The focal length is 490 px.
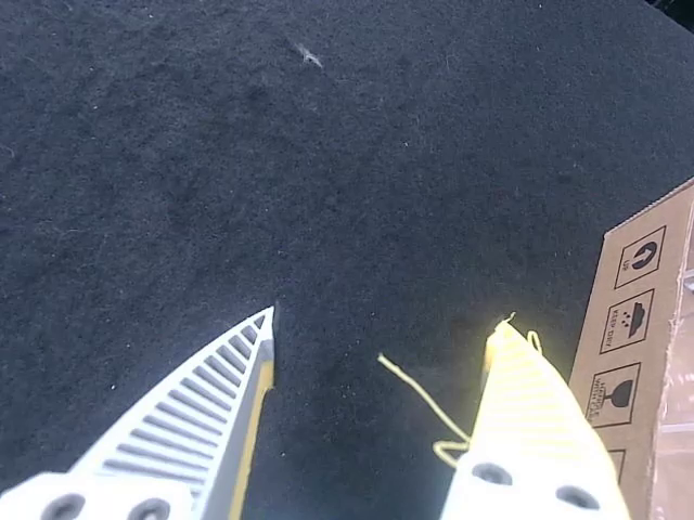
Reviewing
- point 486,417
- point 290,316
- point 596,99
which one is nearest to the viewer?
point 486,417

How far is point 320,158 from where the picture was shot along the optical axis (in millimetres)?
218

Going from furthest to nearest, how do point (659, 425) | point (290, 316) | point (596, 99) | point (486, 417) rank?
point (596, 99) > point (290, 316) > point (659, 425) > point (486, 417)

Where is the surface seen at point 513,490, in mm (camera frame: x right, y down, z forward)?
(27, 35, 74)

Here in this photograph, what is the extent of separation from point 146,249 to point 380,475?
4.60 inches

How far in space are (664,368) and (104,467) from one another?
16.2cm

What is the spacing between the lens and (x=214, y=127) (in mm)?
213

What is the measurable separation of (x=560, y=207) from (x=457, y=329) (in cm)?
8.8

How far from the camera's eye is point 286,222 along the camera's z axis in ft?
0.662

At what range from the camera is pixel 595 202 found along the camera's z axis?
24.6cm

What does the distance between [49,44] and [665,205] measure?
0.271 metres

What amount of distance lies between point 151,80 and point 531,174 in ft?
0.600

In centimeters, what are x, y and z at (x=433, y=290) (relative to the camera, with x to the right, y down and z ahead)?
(4.1, 1.6, 20.5)

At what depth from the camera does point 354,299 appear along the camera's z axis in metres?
0.195

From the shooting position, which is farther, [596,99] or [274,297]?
[596,99]

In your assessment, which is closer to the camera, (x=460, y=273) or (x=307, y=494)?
(x=307, y=494)

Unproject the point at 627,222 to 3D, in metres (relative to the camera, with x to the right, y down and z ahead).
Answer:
(0.137, -0.014, 0.231)

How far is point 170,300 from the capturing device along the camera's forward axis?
17.9 cm

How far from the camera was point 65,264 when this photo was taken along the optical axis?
176mm

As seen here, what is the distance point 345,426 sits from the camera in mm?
175

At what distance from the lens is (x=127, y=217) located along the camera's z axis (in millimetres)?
188

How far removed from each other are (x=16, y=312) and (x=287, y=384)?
0.095m
